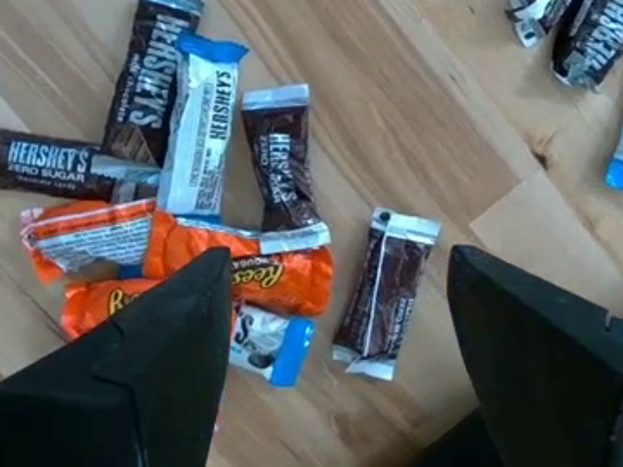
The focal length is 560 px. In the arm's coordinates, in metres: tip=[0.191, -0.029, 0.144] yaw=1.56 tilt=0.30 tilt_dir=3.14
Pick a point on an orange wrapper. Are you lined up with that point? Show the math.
Orange wrapper: at (80, 234)
Going straight down, the gripper lands at: (319, 194)
Offset right in the picture: about -0.107 m
Offset up in the picture: about -0.016 m
Picture right, in the arm's axes = (cos(yaw), sin(yaw)) = (cos(1.56), sin(1.56)) = (0.011, 1.000)
Picture up, in the arm's axes = (-sin(yaw), cos(yaw)) = (-1.000, 0.011)
Move = offset right * picture right + offset up * picture up = -0.107 * (0.011, 1.000) + (-0.016) * (-1.000, 0.011) = (0.015, -0.107) m
Goal = tip + move = (0.191, -0.029) + (0.015, -0.107) = (0.206, -0.136) m
Distance to move = sqrt(0.015^2 + (-0.107)^2) = 0.108 m
Lined up (within 0.02 m)? 0.108 >= 0.02, so no
